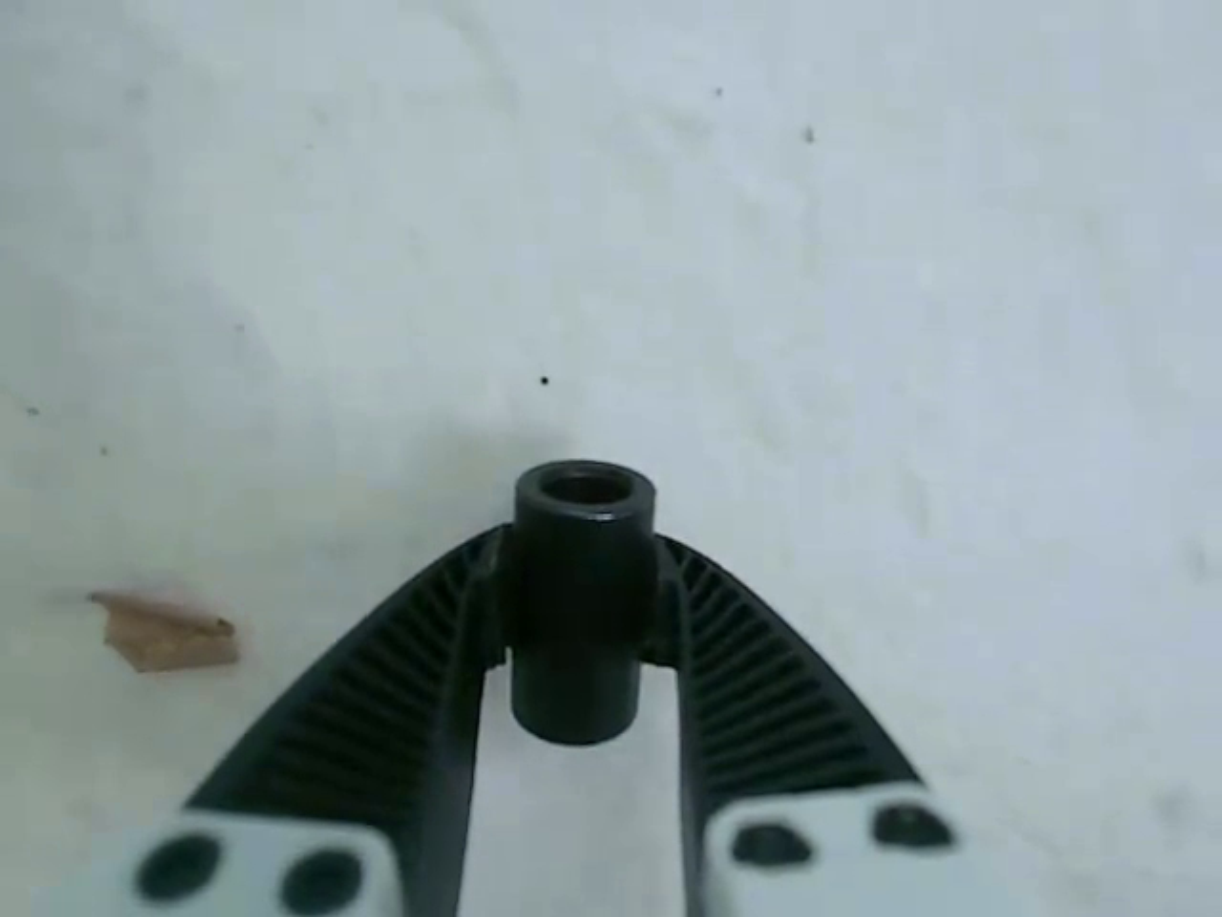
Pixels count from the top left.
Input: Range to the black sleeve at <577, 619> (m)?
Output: 0.116 meters
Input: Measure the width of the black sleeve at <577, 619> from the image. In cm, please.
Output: 2.2 centimeters
